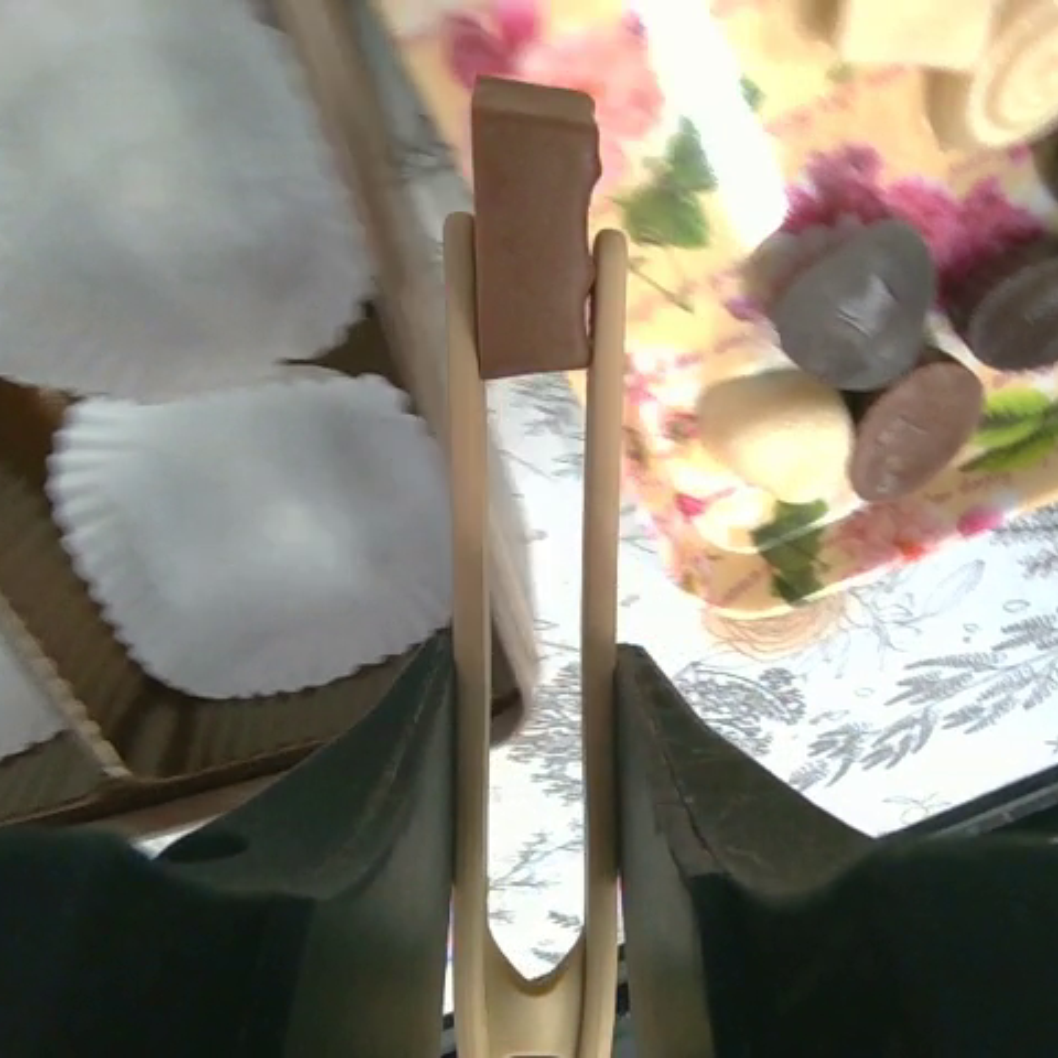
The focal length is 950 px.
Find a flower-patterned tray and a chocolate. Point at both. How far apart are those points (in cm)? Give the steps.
Flower-patterned tray: at (704, 71), depth: about 18.2 cm
Chocolate: at (851, 303), depth: about 18.9 cm
Difference across the image: about 5.3 cm
Depth difference = 18.9 - 18.2 = 0.7 cm
Total distance = sqrt(difference across the image^2 + depth difference^2) = sqrt(5.3^2 + 0.7^2) = 5.3 cm
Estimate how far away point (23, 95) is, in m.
0.18
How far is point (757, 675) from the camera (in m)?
0.27
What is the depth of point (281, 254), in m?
0.19
